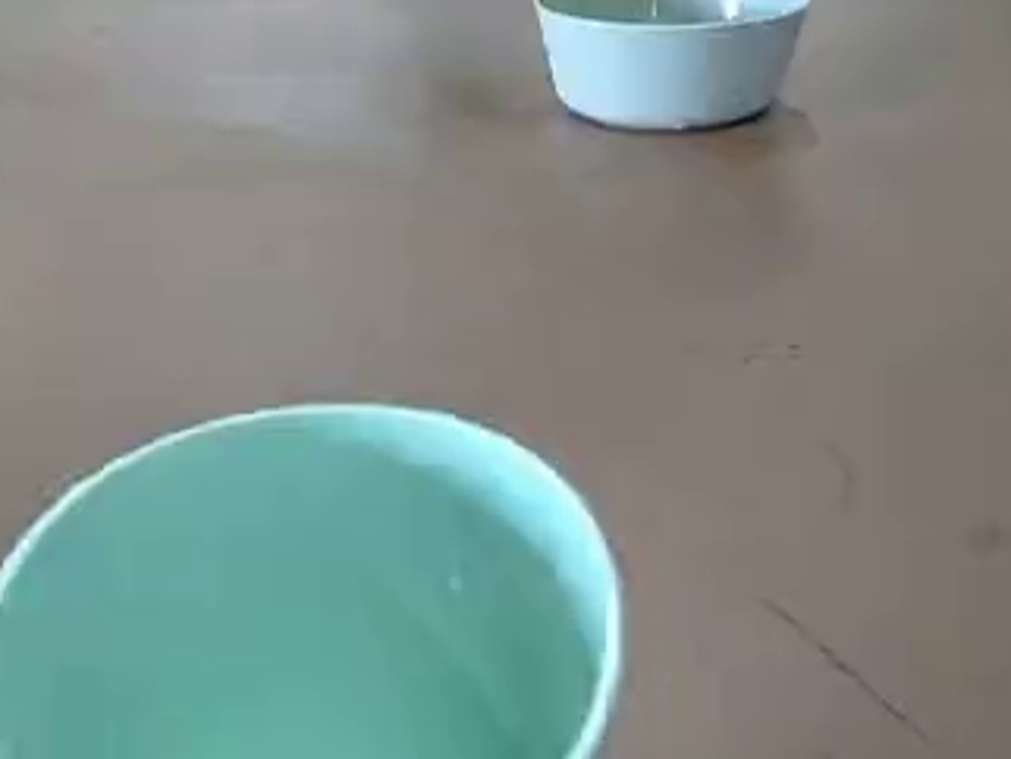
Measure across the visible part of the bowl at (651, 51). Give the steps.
Real size ≈ 10.3 cm
Opposite edges: (544, 47), (792, 47)
Size in the image = 792 - 544 = 248 px
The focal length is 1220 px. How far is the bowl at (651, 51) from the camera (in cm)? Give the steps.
Distance from the camera = focal length * real size / size in the image = 1220 * 10.3 / 248 = 50.7 cm
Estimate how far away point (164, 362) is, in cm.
35.6
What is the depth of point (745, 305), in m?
0.37
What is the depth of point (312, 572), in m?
0.15
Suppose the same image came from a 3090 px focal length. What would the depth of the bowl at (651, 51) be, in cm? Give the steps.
Distance from the camera = focal length * real size / size in the image = 3090 * 10.3 / 248 = 128.3 cm
